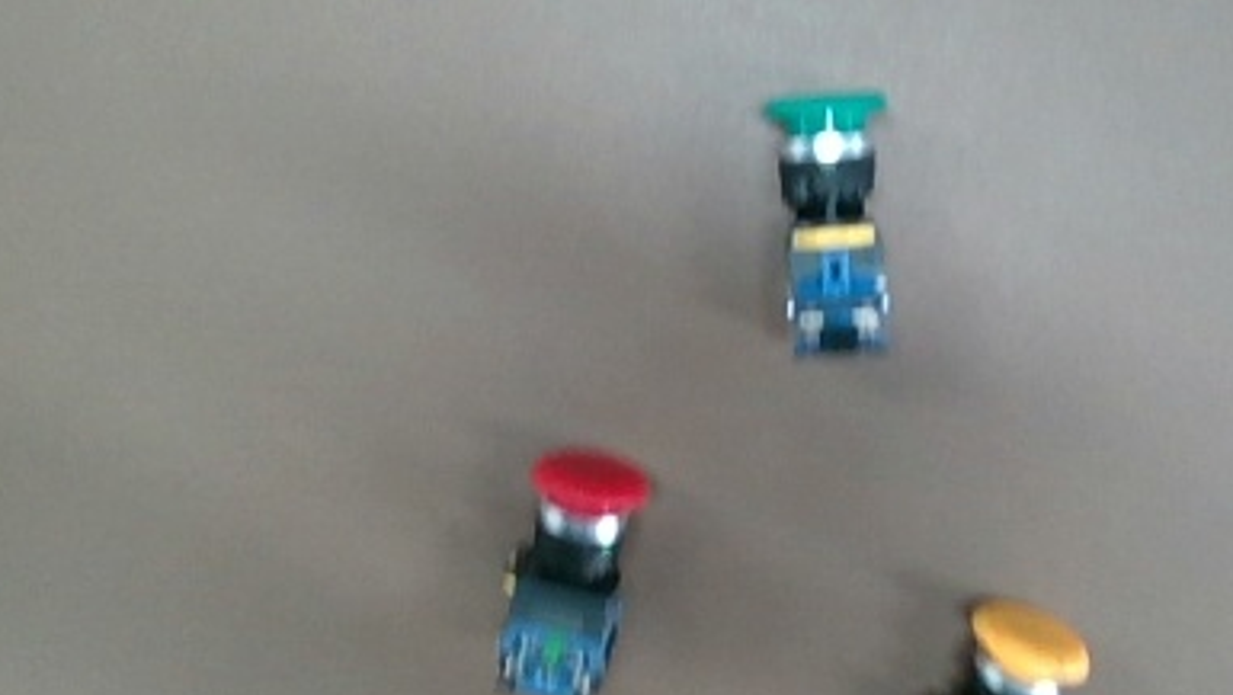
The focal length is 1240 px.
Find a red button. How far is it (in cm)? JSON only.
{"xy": [578, 482], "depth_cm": 39.8}
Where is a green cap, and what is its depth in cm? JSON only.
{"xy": [799, 113], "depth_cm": 36.7}
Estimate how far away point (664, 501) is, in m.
0.419
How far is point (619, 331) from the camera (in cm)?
41.0
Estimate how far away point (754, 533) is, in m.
0.419
